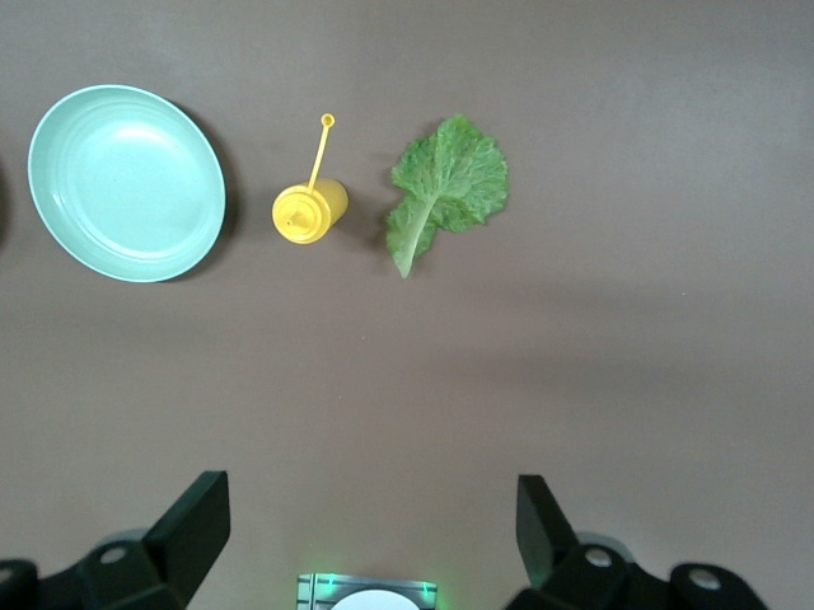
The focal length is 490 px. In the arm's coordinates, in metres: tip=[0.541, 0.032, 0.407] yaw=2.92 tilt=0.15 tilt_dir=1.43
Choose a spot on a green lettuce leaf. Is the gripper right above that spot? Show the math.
Green lettuce leaf: at (450, 172)
Going straight down, the gripper lands at: (392, 264)
Error right in the picture ≈ 0.062 m
Error up in the picture ≈ 0.101 m
Picture right, in the arm's axes = (cos(yaw), sin(yaw)) = (cos(2.92), sin(2.92)) = (-0.976, 0.220)
Picture up, in the arm's axes = (-sin(yaw), cos(yaw)) = (-0.220, -0.976)
Move = error right * picture right + error up * picture up = 0.062 * (-0.976, 0.220) + 0.101 * (-0.220, -0.976) = (-0.083, -0.085) m
Goal = tip + move = (0.541, 0.032) + (-0.083, -0.085) = (0.458, -0.053) m
Distance to move = sqrt((-0.083)^2 + (-0.085)^2) = 0.119 m
Lined up (within 0.02 m)? 0.119 >= 0.02, so no
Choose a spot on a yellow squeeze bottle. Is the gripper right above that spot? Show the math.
Yellow squeeze bottle: at (307, 210)
Going straight down, the gripper lands at: (392, 264)
Error right in the picture ≈ -0.065 m
Error up in the picture ≈ 0.073 m
Picture right, in the arm's axes = (cos(yaw), sin(yaw)) = (cos(2.92), sin(2.92)) = (-0.976, 0.220)
Picture up, in the arm's axes = (-sin(yaw), cos(yaw)) = (-0.220, -0.976)
Move = error right * picture right + error up * picture up = -0.065 * (-0.976, 0.220) + 0.073 * (-0.220, -0.976) = (0.047, -0.086) m
Goal = tip + move = (0.541, 0.032) + (0.047, -0.086) = (0.588, -0.054) m
Distance to move = sqrt(0.047^2 + (-0.086)^2) = 0.098 m
Lined up (within 0.02 m)? 0.098 >= 0.02, so no
